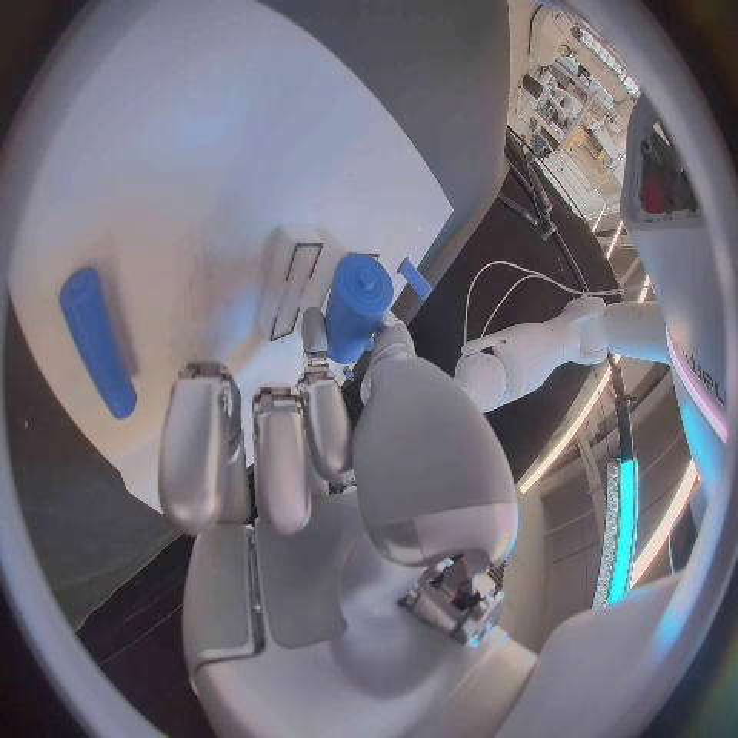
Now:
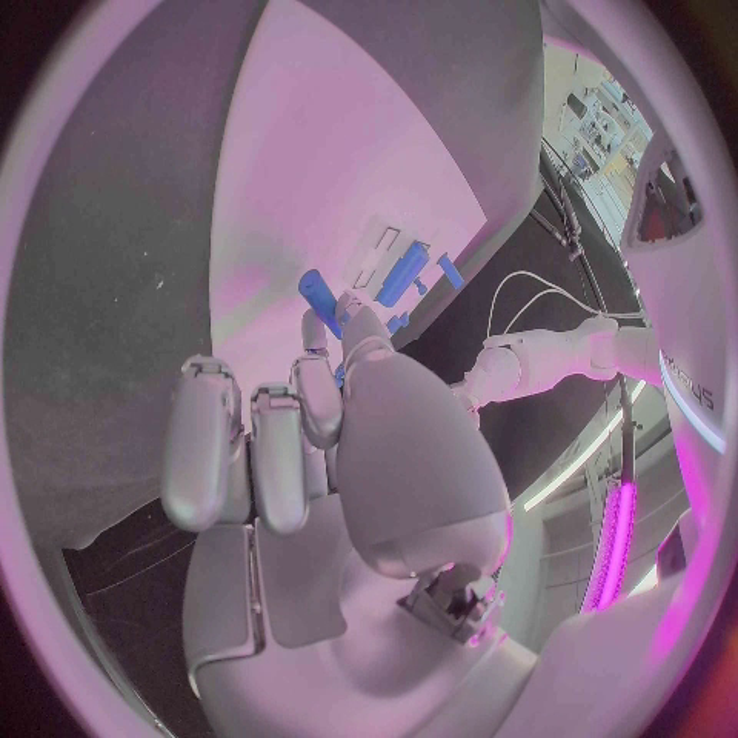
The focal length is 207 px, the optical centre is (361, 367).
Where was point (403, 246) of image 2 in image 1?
[332, 264]
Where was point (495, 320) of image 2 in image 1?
[472, 321]
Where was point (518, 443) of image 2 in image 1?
[508, 435]
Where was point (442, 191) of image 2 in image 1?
[387, 176]
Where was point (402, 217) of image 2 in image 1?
[328, 224]
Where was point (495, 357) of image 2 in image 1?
[476, 366]
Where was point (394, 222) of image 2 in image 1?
[317, 233]
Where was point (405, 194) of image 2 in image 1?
[324, 188]
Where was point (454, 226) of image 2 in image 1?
[413, 224]
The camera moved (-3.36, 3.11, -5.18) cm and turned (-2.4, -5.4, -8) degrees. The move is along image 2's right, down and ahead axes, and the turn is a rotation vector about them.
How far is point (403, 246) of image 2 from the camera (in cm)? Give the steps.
In image 1: (332, 264)
Lens distortion: too large to triangulate
Depth ≈ 16.7 cm
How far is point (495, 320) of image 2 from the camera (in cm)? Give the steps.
In image 1: (472, 321)
Lens distortion: too large to triangulate
Depth ≈ 65.9 cm
